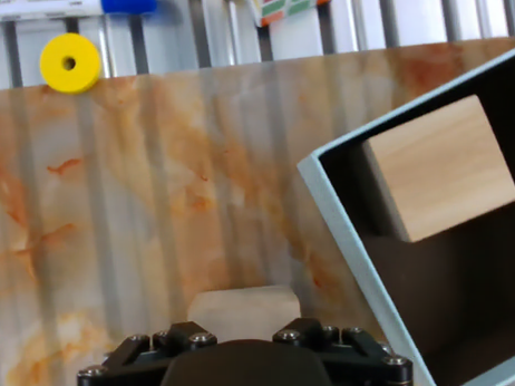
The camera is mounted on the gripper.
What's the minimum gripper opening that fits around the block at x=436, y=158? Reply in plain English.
It's about 6.3 cm across.
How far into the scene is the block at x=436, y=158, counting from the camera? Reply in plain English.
About 25.7 cm.
